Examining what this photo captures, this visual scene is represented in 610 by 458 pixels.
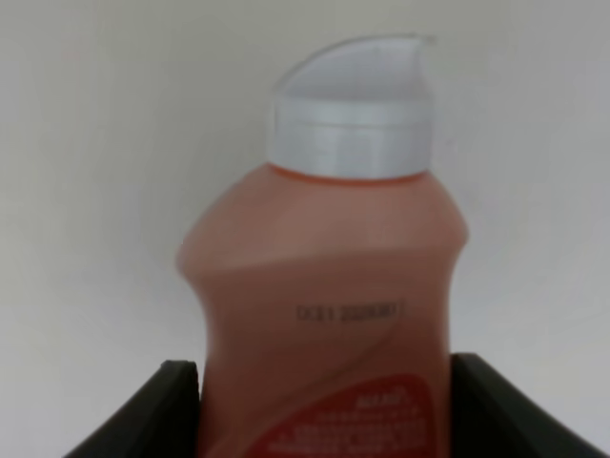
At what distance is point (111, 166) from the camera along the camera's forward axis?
0.560ft

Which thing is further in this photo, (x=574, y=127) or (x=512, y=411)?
(x=574, y=127)

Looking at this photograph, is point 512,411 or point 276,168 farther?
point 276,168

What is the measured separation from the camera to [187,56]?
0.16m

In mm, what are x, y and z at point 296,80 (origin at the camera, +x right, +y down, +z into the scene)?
(-4, -45, 171)

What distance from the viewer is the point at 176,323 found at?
0.19 metres

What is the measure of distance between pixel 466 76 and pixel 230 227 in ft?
0.28

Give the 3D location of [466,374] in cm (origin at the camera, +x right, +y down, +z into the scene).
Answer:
(2.9, 2.6, 10.8)

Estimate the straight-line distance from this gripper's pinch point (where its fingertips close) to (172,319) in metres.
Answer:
0.08

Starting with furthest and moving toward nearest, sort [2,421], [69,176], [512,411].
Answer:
[2,421], [69,176], [512,411]

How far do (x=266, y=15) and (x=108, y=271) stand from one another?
90mm

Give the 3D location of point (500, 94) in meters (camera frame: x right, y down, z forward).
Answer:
(0.058, -0.042, 0.177)

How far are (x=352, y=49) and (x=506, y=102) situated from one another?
5.0cm

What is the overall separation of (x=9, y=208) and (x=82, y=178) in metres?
0.02

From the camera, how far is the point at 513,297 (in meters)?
0.20

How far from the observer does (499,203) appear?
18.8 cm

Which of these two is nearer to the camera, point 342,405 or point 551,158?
point 342,405

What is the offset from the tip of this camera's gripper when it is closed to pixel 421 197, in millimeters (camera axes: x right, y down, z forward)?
(33, -42, 63)

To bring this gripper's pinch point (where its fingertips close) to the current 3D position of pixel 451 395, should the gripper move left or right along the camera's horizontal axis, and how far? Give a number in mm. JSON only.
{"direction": "right", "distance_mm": 25}

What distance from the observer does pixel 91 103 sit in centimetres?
16.4

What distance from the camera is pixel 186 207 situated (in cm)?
17.7

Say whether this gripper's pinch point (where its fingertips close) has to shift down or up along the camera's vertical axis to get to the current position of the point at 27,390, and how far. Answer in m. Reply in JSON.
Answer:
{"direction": "down", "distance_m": 0.021}

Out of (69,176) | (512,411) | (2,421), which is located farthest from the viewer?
(2,421)

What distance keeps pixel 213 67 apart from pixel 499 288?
0.12m

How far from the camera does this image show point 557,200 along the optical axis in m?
0.19

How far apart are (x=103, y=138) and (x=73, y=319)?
2.31 inches

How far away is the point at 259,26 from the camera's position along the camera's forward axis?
0.16 metres
